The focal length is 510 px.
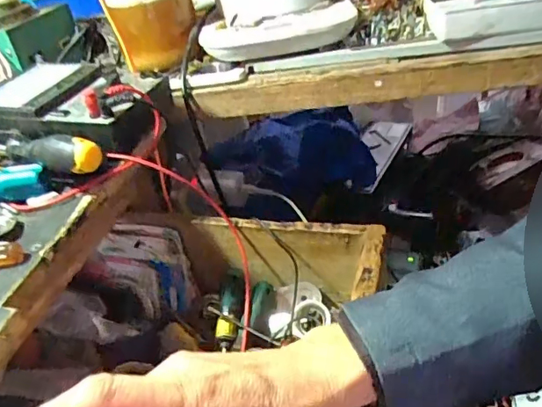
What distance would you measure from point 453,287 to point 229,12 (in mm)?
401

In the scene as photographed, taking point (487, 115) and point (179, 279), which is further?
point (487, 115)

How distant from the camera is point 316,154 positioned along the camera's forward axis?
84.4cm

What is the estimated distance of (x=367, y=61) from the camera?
510 millimetres

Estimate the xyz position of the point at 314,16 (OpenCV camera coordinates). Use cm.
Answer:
(4.6, -19.8, 56.1)

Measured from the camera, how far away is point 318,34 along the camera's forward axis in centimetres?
52.5

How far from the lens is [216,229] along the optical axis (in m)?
0.506

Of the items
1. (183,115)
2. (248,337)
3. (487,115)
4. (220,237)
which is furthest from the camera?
(487,115)

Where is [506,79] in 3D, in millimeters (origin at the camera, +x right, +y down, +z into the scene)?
(213, -111, 475)

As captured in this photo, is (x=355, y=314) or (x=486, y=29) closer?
(x=355, y=314)

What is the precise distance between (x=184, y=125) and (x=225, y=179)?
0.276ft

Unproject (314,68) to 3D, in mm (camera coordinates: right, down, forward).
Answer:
(43, -135, 524)

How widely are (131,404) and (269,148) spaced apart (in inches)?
24.27

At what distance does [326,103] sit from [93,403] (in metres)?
0.374

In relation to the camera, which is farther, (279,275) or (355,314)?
(279,275)

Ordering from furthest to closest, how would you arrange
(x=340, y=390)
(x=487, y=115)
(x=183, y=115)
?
(x=487, y=115) → (x=183, y=115) → (x=340, y=390)

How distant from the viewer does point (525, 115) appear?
2.666 feet

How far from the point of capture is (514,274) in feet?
1.012

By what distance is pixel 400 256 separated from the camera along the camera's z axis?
78.3 centimetres

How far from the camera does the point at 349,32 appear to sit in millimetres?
532

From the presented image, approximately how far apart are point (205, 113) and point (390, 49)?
0.202 metres

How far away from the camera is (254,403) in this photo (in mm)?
262

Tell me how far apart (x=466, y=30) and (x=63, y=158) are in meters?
0.370
